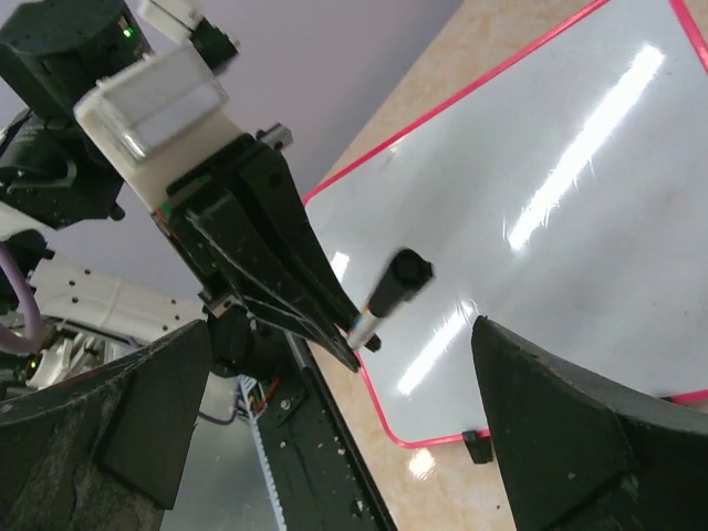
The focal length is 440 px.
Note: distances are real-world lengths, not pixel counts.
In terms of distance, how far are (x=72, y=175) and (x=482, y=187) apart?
0.958ft

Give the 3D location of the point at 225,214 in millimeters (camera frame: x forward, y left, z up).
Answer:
(197, 58, 25)

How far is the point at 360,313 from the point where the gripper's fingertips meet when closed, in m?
0.090

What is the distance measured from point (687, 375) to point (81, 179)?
1.375 ft

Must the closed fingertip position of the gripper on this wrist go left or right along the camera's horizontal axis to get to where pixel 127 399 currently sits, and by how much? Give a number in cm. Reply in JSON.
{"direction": "left", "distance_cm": 4.6}

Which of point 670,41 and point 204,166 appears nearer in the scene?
point 204,166

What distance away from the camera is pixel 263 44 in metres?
0.712

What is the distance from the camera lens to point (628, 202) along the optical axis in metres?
0.300

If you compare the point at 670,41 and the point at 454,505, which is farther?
the point at 454,505

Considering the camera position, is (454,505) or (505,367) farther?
(454,505)

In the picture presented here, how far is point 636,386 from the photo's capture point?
312mm

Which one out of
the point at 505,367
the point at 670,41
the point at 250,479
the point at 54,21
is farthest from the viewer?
the point at 250,479

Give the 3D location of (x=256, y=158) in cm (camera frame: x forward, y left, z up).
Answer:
(20.4, 4.6, 5.2)

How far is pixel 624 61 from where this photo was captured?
0.289 m

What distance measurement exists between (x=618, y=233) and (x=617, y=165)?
48 millimetres

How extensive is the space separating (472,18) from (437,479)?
694 mm

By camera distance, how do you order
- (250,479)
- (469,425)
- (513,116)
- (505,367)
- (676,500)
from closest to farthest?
1. (676,500)
2. (505,367)
3. (513,116)
4. (469,425)
5. (250,479)

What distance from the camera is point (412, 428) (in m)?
0.423

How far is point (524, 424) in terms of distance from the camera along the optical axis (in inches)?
4.16

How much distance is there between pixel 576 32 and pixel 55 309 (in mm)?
545

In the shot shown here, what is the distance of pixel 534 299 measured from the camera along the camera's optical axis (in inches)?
13.51

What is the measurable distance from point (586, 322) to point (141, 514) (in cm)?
32.0

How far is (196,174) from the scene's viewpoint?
8.02 inches

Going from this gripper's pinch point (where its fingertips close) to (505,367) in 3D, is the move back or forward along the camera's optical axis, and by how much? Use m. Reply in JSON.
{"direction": "back", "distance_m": 0.031}

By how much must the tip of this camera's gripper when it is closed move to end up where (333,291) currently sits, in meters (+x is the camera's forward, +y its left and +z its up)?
(0.082, 0.007, 0.008)

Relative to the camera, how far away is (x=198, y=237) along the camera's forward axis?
0.683 feet

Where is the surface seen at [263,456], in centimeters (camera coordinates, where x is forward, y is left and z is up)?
(59.7, 12.4, -25.9)
